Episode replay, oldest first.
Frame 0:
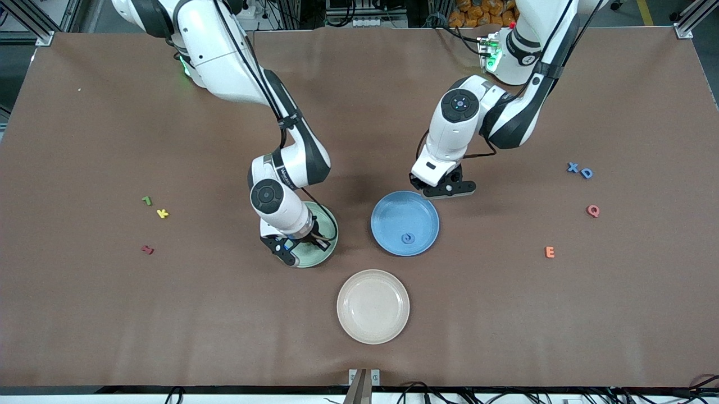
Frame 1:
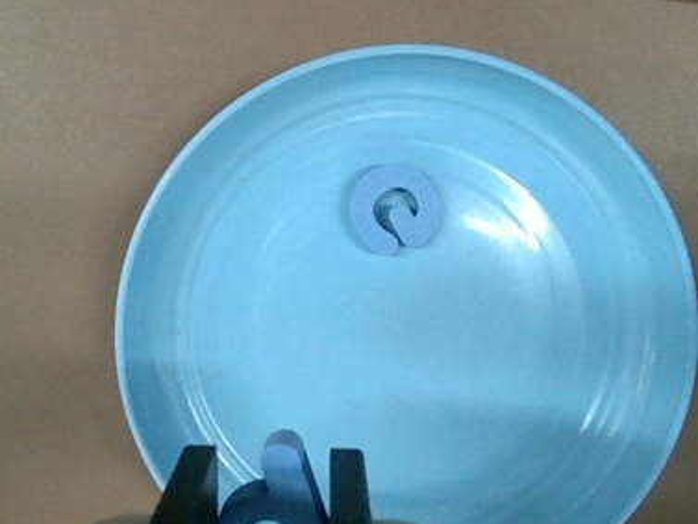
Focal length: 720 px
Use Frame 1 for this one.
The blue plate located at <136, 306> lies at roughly 24 cm from the camera.
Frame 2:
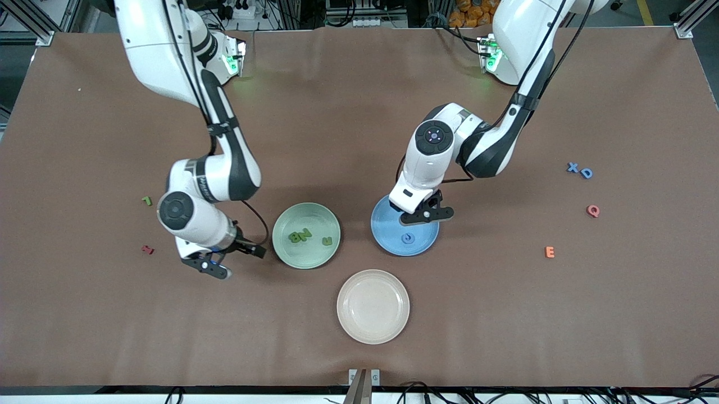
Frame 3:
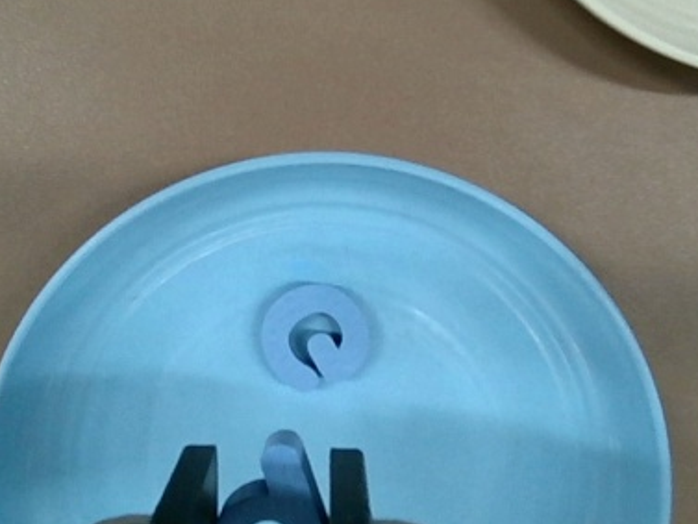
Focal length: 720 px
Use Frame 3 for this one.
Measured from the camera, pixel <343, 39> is 22 cm away.
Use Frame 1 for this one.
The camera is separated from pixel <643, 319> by 26 cm.
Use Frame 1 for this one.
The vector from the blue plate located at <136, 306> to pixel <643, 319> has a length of 18 cm.
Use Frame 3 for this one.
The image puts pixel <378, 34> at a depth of 22 cm.
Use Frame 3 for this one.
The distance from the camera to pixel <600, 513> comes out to 22 cm.
